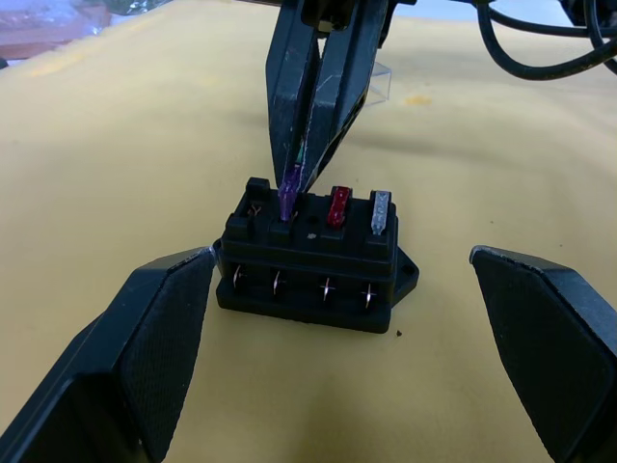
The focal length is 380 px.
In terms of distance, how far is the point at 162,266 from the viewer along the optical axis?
79mm

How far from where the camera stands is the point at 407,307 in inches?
5.76

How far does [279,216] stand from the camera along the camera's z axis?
13.8cm

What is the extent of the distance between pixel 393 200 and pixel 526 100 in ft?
0.566

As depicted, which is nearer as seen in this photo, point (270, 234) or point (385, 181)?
point (270, 234)

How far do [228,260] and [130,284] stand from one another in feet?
0.216

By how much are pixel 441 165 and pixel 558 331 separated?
16.2cm

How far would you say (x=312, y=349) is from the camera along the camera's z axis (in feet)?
0.437

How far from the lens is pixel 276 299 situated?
0.139 metres

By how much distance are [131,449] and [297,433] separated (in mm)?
59

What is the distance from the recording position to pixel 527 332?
0.078m

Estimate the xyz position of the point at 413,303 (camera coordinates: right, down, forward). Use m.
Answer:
(0.040, 0.028, 0.147)

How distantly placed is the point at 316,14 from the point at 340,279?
92mm

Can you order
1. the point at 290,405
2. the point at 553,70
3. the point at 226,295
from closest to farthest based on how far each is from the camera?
the point at 290,405, the point at 226,295, the point at 553,70

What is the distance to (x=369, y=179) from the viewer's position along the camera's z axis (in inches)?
8.16

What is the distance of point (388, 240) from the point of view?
0.127m

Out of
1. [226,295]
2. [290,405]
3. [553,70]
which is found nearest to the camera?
[290,405]

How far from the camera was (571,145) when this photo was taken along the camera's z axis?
0.235 m

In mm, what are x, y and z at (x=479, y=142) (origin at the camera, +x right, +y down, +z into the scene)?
(107, -56, 237)

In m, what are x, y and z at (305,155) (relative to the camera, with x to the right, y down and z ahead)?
(-0.002, -0.025, 0.129)

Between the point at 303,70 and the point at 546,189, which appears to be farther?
the point at 546,189

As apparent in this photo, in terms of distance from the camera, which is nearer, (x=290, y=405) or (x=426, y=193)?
(x=290, y=405)

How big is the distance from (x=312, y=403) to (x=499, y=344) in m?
0.059
